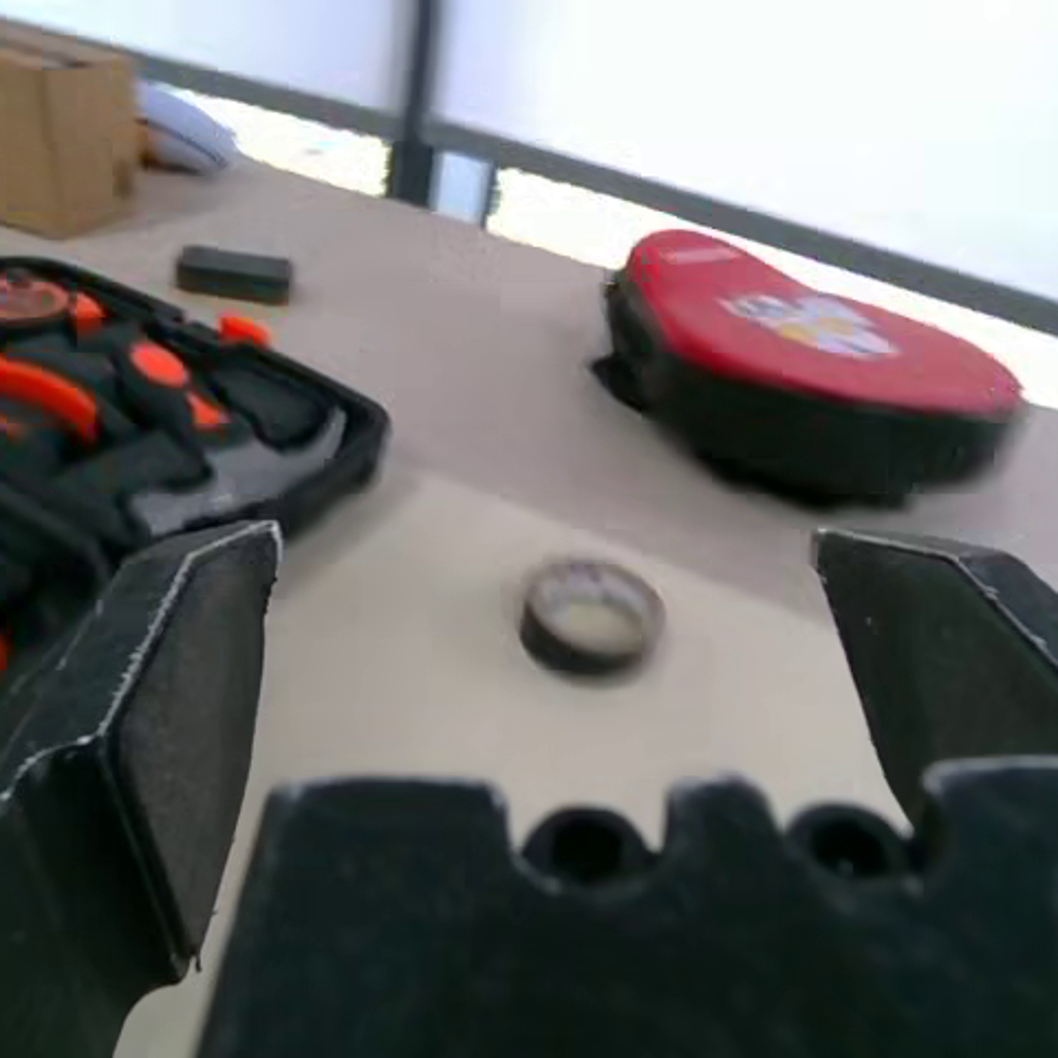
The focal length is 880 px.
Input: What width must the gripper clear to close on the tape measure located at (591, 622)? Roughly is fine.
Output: 5 centimeters
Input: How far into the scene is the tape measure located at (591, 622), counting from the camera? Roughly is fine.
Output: 32 centimeters.
